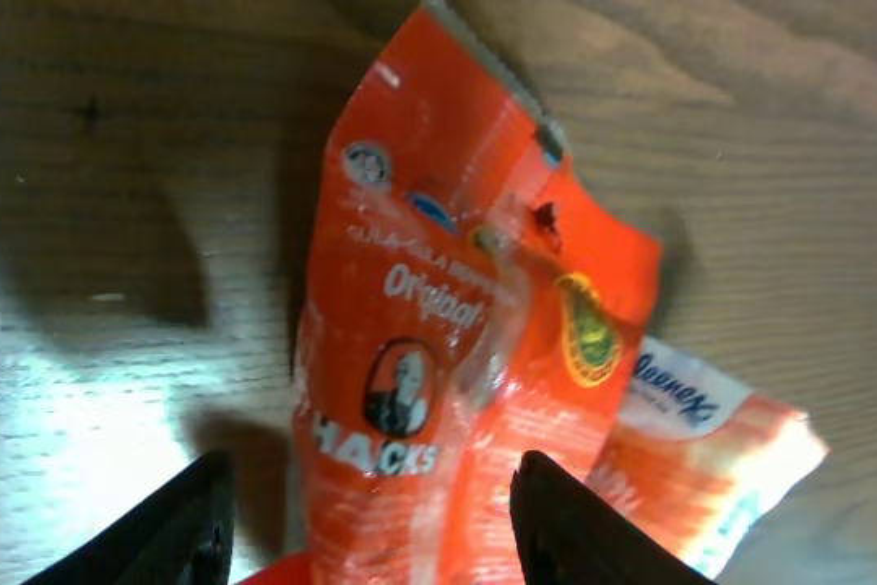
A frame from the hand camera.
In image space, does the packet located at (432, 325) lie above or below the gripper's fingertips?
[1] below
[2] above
[2] above
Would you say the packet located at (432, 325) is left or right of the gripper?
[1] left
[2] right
[2] right
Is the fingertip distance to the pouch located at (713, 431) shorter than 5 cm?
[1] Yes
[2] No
[2] No
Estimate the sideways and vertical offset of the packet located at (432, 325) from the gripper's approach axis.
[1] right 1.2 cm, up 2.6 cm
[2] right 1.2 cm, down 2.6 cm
[1] right 1.2 cm, up 2.6 cm
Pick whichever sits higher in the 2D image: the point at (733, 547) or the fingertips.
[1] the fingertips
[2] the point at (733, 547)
[1] the fingertips
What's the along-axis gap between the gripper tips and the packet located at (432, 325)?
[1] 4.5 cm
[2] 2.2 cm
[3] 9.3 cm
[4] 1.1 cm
[4] 1.1 cm
